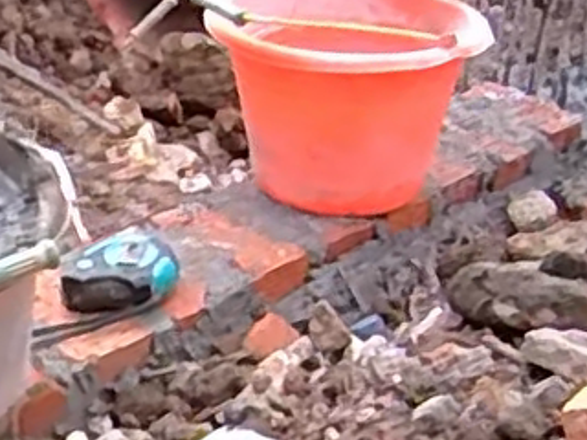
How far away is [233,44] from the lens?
1019mm

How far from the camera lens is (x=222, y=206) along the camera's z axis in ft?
3.587

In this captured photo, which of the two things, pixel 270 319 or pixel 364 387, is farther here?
pixel 270 319

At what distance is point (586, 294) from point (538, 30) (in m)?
0.883

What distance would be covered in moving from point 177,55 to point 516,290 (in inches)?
34.56

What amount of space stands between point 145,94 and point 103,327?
68.2 centimetres

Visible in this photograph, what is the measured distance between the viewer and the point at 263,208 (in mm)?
1095

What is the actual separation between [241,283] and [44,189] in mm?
305

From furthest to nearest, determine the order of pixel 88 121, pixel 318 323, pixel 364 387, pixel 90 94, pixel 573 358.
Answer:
pixel 90 94, pixel 88 121, pixel 318 323, pixel 364 387, pixel 573 358

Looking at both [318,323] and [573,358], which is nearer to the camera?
[573,358]

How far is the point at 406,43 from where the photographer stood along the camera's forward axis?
1039 millimetres

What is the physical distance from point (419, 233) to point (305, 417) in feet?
1.321

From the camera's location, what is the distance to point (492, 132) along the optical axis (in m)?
1.322

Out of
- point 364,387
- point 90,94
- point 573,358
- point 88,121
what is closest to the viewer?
point 573,358

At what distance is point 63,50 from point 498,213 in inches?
29.25

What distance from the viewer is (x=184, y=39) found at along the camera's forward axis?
1554 mm

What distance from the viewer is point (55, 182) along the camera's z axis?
72.5 cm

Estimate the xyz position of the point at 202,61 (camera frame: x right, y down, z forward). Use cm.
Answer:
(-13.2, -23.2, 153.8)

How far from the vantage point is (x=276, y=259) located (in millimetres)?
1023

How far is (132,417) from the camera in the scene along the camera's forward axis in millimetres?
854

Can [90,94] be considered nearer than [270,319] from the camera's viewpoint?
No

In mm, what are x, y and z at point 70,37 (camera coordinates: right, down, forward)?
(-342, -281, 1635)

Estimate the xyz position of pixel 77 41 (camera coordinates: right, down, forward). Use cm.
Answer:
(-33.2, -27.7, 164.0)
